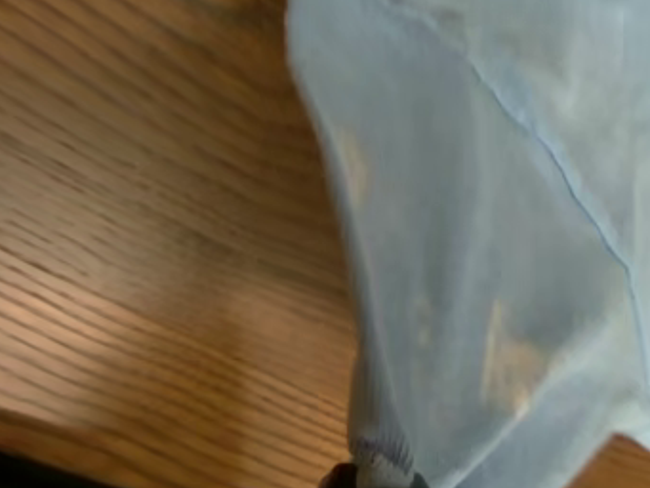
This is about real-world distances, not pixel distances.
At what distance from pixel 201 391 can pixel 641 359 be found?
195 mm

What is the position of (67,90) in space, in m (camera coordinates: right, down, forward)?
(-0.081, -0.049, 0.208)

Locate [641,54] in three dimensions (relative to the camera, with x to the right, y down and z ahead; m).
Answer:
(0.120, -0.072, 0.227)

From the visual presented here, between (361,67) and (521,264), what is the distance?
0.324 ft

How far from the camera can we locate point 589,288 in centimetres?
25.2

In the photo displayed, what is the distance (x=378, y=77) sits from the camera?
0.712 feet

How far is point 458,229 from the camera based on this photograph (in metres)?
0.234

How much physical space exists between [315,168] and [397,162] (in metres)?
0.030

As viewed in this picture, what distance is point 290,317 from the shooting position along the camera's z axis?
0.836ft

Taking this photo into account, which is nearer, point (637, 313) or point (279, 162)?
point (279, 162)

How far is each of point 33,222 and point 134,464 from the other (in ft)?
0.381

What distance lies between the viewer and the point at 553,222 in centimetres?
24.3

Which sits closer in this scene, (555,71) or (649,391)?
(555,71)

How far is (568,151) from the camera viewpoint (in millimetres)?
235

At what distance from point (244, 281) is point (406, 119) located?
0.088 meters

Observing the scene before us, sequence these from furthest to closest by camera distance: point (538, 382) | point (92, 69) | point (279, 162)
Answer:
1. point (538, 382)
2. point (279, 162)
3. point (92, 69)

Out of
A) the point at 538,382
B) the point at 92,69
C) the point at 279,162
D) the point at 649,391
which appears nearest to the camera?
the point at 92,69

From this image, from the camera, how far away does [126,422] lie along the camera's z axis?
0.264 meters

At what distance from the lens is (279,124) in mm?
222

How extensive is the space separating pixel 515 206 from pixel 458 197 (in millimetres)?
25

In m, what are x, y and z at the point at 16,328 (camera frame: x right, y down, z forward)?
(-0.114, 0.032, 0.239)

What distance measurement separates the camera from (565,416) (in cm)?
25.6
